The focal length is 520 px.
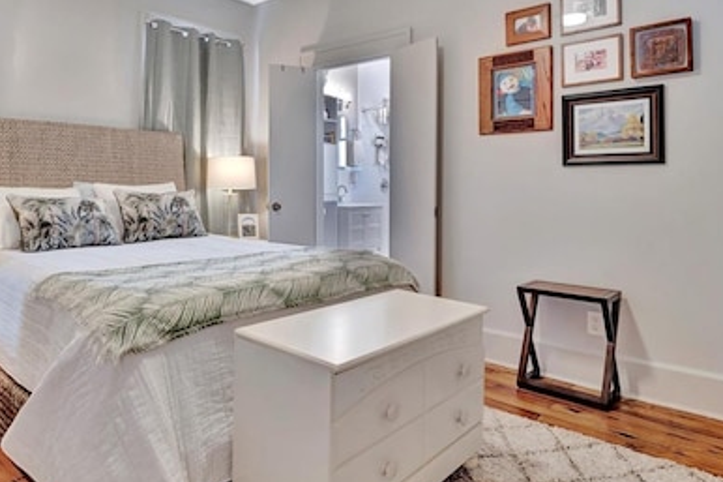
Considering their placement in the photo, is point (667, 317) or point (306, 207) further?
point (306, 207)

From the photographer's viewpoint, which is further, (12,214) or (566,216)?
(566,216)

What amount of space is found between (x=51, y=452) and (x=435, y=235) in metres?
2.54

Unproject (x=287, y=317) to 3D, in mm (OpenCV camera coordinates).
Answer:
(-264, 259, 1827)

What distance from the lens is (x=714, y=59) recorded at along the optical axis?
104 inches

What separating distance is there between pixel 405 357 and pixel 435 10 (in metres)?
2.68

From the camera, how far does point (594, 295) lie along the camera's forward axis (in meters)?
2.86

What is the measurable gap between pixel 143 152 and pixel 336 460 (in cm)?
301

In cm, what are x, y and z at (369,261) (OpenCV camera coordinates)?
(3, 9, 247)

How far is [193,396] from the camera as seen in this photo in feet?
5.34

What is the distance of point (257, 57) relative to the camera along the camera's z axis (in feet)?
15.3

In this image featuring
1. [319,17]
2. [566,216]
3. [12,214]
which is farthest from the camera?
[319,17]

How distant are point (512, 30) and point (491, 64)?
0.74 feet

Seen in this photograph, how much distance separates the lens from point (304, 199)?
430cm

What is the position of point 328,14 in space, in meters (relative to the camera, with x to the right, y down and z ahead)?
(-0.27, -1.85, 4.10)

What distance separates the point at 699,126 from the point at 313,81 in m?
2.65

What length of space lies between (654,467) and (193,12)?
419 cm

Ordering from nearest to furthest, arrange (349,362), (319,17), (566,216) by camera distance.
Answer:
(349,362) < (566,216) < (319,17)

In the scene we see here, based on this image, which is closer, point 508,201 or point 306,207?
point 508,201

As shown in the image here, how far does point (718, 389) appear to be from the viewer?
2782 millimetres

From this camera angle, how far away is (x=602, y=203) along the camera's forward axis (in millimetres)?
3017

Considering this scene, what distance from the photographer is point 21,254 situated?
2.46 metres

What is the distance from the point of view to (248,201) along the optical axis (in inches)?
184
